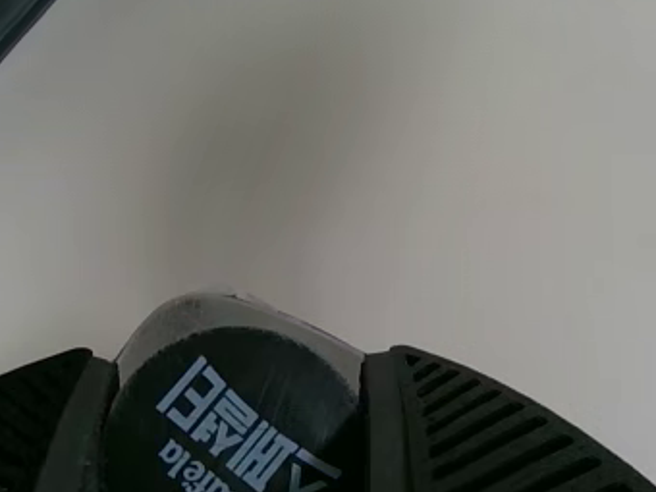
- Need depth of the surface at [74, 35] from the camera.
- 32.8 centimeters.
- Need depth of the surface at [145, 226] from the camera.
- 29.6 centimeters.
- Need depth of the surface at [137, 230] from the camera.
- 29.5 centimeters.
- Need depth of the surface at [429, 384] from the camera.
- 11.3 centimeters.
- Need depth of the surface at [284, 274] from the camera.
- 29.0 centimeters.
